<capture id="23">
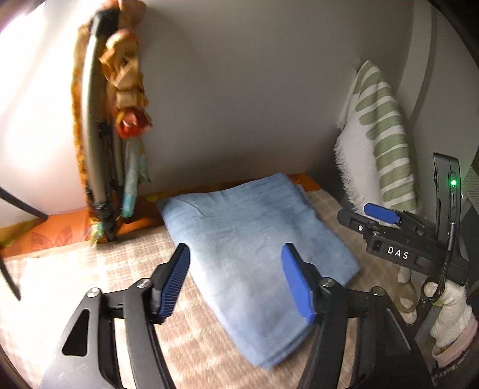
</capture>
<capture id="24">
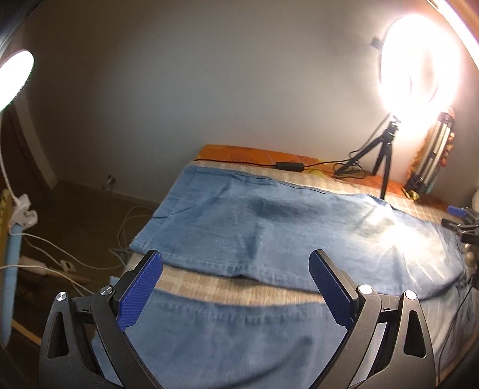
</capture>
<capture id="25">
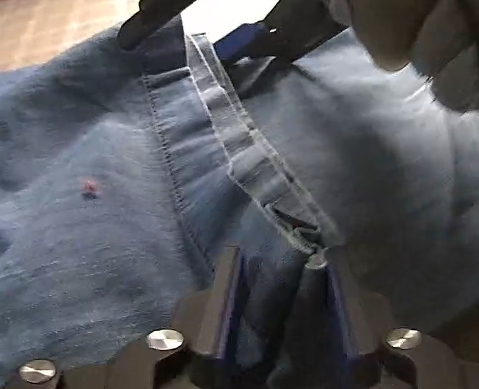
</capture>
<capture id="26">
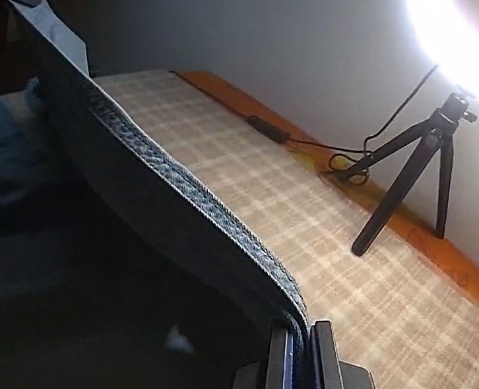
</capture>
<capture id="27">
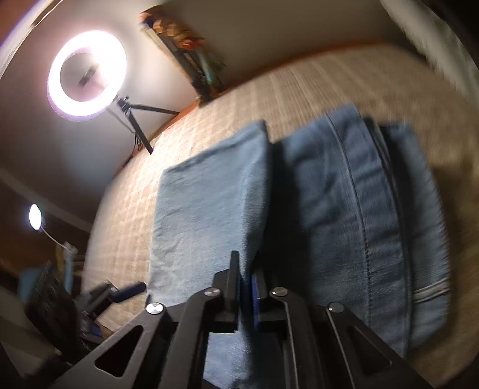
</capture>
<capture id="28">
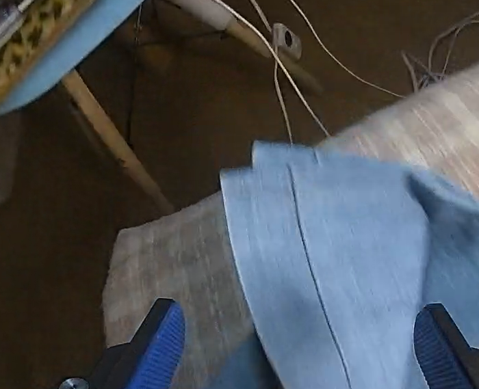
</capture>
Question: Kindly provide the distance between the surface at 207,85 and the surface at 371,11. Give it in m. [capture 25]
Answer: ~0.092 m

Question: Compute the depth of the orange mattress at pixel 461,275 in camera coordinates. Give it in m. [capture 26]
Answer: ~0.437 m

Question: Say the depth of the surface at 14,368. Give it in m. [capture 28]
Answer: ~0.953 m

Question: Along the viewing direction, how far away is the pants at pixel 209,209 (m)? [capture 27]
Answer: ~0.187 m

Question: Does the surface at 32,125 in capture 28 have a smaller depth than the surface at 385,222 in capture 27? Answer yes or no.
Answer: no

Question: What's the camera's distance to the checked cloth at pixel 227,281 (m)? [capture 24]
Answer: ~0.225 m

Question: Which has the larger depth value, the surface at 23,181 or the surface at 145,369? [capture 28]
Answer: the surface at 23,181

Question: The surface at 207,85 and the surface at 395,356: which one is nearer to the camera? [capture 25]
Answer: the surface at 395,356

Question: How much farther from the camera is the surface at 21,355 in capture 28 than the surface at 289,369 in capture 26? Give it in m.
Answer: 0.867 m

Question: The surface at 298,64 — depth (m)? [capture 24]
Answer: ~0.312 m

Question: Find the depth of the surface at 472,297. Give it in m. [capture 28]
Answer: ~0.168 m

